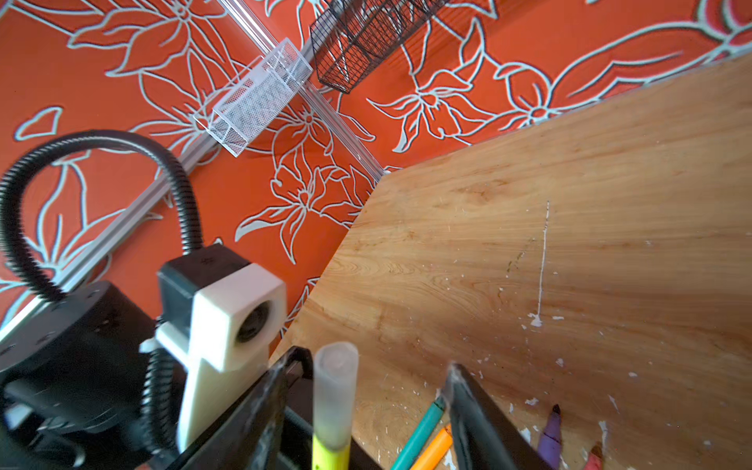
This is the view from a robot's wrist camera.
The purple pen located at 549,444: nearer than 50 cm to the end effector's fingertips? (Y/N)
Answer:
Y
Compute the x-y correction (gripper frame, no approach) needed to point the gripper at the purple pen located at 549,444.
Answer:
15.1 cm right, then 15.8 cm down
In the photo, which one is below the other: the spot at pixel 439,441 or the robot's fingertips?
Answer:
the spot at pixel 439,441
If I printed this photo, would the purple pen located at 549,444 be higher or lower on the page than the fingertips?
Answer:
lower
